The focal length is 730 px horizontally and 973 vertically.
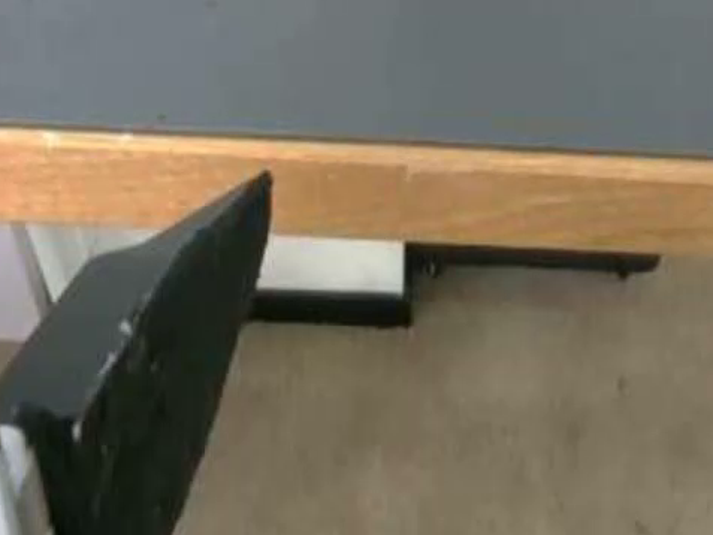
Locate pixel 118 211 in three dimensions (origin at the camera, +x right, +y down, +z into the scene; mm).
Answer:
(-65, -12, 221)

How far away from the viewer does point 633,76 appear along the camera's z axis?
0.719ft

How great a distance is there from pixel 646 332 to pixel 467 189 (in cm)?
103.2

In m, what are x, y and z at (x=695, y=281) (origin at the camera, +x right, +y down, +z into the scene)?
(0.594, 0.021, 1.205)

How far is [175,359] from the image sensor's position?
4.07 inches

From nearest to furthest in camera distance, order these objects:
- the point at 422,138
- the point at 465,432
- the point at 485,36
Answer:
1. the point at 422,138
2. the point at 485,36
3. the point at 465,432

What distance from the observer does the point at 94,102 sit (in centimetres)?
21.8

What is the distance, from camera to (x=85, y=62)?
22.9 cm

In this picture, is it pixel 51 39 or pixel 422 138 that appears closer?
pixel 422 138

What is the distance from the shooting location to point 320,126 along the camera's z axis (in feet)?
0.686

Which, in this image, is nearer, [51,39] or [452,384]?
[51,39]

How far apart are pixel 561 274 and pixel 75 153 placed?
3.616 feet

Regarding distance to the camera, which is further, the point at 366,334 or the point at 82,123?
the point at 366,334

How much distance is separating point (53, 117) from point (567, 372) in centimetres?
97.5

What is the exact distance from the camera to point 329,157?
0.673 ft

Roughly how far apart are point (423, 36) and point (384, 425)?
0.846m

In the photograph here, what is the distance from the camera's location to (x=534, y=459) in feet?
3.277

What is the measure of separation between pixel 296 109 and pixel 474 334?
960 millimetres

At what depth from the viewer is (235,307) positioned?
0.122 m

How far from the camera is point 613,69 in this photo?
22.2 cm

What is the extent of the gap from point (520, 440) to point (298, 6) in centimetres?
85.2

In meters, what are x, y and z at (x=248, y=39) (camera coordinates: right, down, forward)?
(-0.032, -0.053, 0.235)

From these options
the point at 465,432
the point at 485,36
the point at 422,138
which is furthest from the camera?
the point at 465,432
